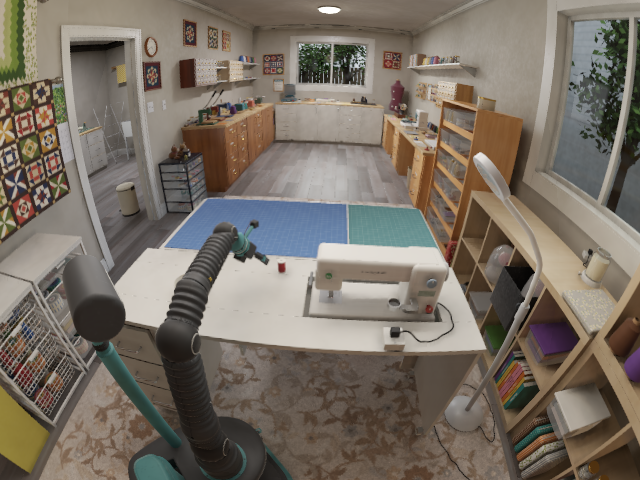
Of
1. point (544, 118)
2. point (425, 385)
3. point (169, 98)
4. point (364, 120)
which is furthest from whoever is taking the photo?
point (364, 120)

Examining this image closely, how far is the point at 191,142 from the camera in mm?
3531

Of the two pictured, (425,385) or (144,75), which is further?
(144,75)

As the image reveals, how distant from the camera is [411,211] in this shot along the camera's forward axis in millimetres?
1698

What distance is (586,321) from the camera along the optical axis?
0.834 meters

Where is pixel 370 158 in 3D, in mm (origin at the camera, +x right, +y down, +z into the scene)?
(937, -1513, 5457)

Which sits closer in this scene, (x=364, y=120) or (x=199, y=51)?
(x=199, y=51)

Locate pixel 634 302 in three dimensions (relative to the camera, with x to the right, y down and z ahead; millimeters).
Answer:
(1106, 220, 640)

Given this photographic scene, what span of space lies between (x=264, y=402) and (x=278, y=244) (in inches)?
33.26

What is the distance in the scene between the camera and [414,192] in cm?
340.7

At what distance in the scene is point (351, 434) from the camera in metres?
1.280

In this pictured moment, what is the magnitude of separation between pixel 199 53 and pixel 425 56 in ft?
12.225

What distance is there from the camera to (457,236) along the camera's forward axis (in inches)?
95.08

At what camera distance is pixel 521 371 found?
122.4 cm

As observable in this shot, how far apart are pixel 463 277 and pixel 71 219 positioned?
321.8 centimetres

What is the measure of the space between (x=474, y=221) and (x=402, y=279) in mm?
1522

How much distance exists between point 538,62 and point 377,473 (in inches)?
114.00

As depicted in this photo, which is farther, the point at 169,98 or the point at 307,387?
the point at 169,98

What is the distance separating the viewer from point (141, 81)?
2419mm

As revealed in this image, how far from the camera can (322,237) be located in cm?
141.5

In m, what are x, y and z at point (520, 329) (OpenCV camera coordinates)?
(1.076, 0.480, 1.338)

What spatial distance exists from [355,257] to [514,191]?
2.073 meters

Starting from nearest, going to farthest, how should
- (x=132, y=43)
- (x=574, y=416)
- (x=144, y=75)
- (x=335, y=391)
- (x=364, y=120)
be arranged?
(x=574, y=416), (x=335, y=391), (x=132, y=43), (x=144, y=75), (x=364, y=120)
